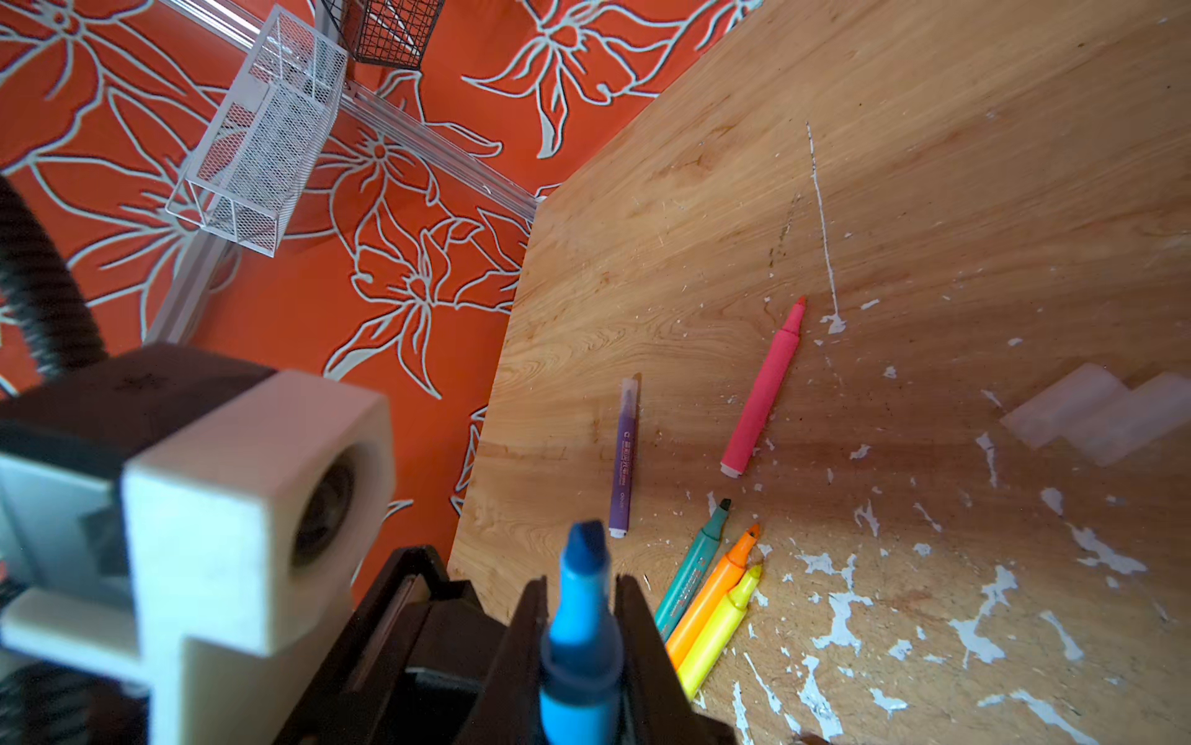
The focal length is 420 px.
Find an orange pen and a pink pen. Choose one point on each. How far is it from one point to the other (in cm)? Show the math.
Orange pen: at (729, 570), depth ~ 25.9 cm
Pink pen: at (767, 383), depth ~ 27.9 cm
Difference across the image ~ 11.2 cm
Depth difference = 27.9 - 25.9 = 2.0 cm
Total distance = sqrt(difference across the image**2 + depth difference**2) = sqrt(11.2**2 + 2.0**2) = 11.4 cm
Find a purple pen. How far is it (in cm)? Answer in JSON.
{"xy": [626, 428], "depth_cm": 38.6}
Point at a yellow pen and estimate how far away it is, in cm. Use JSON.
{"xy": [726, 619], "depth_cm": 25.0}
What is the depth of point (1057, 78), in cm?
21.1
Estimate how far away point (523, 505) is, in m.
0.511
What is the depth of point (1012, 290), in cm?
20.0
